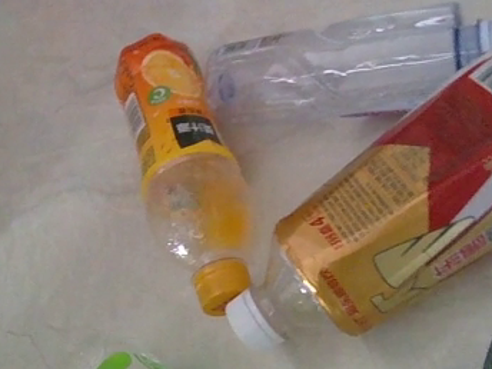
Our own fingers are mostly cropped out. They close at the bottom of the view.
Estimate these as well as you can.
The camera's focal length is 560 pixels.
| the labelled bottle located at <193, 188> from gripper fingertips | 231 mm |
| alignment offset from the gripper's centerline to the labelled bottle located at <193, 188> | 5 mm to the left and 91 mm down |
